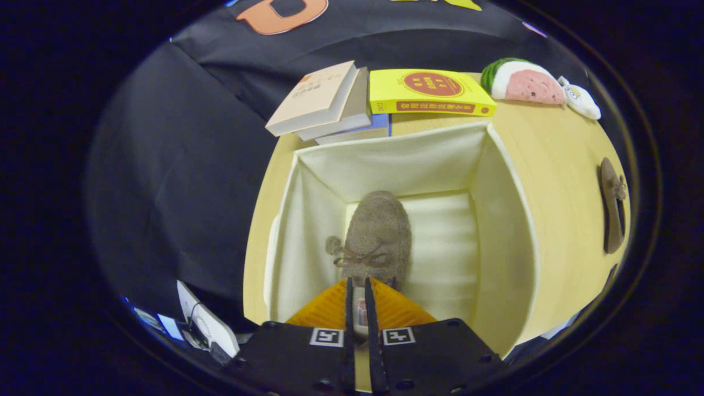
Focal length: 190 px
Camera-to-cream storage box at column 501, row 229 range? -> 0.121m
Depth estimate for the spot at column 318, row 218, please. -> 0.203m
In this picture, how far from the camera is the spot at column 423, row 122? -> 0.329m
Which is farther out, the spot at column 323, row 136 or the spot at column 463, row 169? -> the spot at column 323, row 136
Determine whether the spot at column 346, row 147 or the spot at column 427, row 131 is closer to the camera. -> the spot at column 427, row 131
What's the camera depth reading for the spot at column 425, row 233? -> 0.227m
